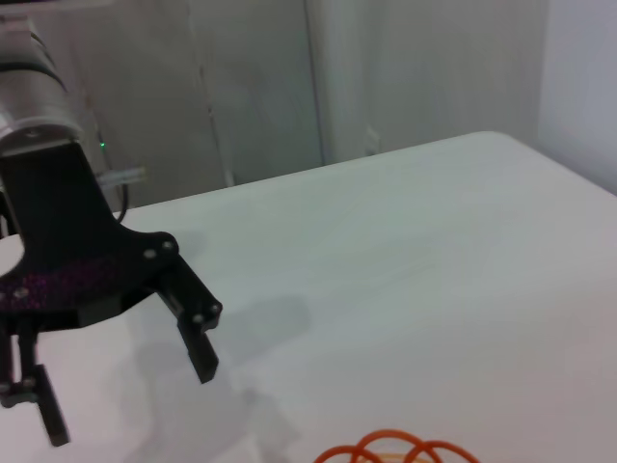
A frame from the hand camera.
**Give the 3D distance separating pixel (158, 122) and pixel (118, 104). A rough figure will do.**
Around 13 cm.

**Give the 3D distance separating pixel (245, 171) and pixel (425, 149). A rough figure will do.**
Around 133 cm.

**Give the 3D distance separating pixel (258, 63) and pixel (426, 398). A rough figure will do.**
Around 158 cm.

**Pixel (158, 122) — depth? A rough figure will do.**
Around 180 cm.

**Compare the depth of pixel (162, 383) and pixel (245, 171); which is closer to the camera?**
Pixel (162, 383).

